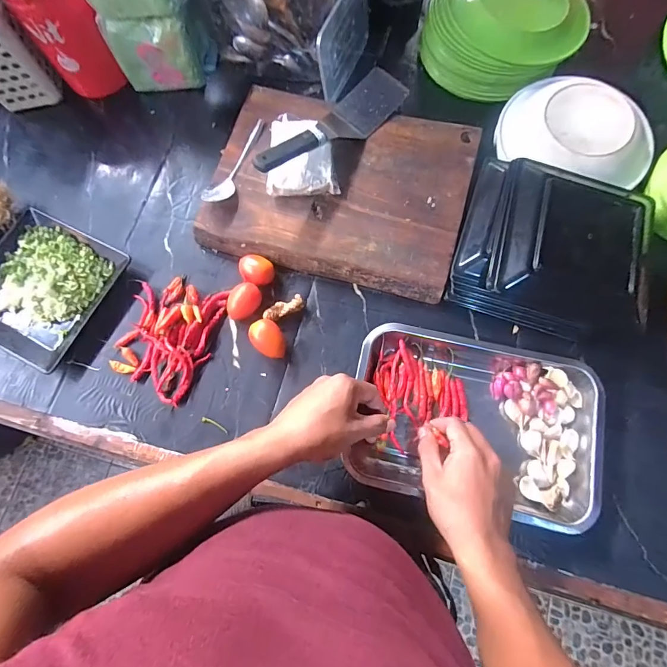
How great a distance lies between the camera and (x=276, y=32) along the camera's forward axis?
0.595 meters

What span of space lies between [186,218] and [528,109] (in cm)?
54.3

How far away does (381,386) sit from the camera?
51.6 centimetres

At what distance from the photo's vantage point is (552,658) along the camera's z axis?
1.040 ft

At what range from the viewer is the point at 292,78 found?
2.198 feet

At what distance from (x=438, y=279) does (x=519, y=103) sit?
31.2 centimetres

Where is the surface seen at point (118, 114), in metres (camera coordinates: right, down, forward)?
(-0.372, -0.380, 0.674)

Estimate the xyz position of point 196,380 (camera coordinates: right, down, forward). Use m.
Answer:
(-0.189, 0.064, 0.537)

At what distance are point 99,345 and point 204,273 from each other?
0.585 feet

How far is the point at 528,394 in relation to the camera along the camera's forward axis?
491mm

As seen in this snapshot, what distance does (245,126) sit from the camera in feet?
2.000

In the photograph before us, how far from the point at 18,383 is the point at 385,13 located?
2.688 feet

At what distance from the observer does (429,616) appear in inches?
11.73

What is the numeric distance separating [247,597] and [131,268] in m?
0.497

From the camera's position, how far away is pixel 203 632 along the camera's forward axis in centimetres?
18.4

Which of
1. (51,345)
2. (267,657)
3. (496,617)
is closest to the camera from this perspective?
(267,657)

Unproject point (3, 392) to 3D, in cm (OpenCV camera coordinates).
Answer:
(-46.2, 8.2, 54.5)

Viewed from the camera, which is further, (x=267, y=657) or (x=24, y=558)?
(x=24, y=558)

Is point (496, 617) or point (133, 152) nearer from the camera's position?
point (496, 617)

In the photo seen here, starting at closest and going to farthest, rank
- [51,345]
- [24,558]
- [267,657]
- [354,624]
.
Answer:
[267,657]
[354,624]
[24,558]
[51,345]

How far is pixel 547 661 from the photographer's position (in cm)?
31.5

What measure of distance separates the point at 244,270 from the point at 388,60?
50.2cm
